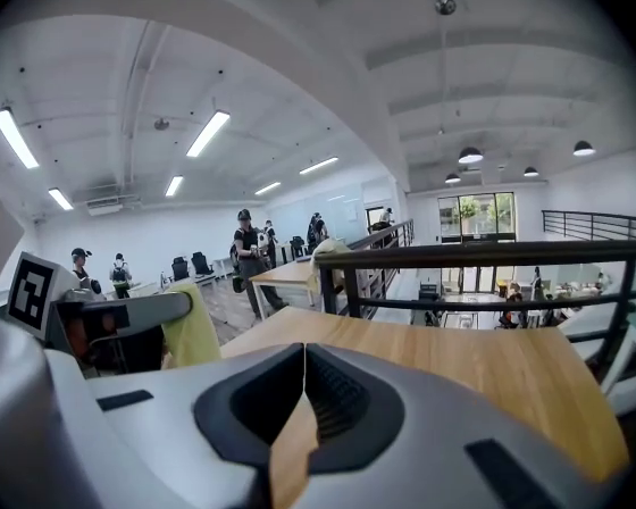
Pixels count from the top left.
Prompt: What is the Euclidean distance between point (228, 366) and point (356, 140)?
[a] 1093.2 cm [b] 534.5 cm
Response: [b] 534.5 cm

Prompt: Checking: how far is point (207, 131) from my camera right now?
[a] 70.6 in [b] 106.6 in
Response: [a] 70.6 in

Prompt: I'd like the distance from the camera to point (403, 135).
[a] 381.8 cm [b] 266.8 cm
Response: [a] 381.8 cm

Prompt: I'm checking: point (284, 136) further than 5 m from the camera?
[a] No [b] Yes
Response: [a] No

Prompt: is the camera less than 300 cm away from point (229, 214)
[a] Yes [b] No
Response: [b] No

